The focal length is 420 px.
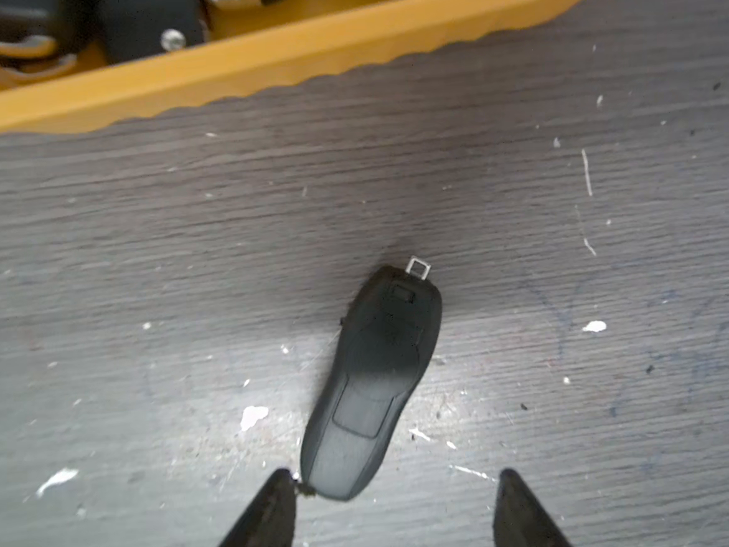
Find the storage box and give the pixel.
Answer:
(279, 60)

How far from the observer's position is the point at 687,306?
152 millimetres

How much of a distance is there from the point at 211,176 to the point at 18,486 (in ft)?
0.430

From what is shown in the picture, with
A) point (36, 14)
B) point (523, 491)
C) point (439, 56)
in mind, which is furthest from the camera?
point (439, 56)

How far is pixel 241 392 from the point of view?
0.538ft

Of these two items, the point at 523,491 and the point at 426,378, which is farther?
the point at 426,378

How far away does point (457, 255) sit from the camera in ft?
0.499

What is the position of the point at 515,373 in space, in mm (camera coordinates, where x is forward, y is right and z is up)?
(159, 59, -36)

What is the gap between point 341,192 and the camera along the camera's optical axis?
5.90 inches

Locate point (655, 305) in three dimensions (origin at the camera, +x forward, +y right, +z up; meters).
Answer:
(0.152, 0.113, -0.012)

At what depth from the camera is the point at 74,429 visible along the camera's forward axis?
0.556ft

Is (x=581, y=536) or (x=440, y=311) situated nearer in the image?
(x=440, y=311)

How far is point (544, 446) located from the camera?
0.538 ft

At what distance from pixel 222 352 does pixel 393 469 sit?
77 millimetres

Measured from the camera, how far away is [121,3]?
12.0 cm

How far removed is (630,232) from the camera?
148 mm

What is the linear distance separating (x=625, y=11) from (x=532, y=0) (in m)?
0.088
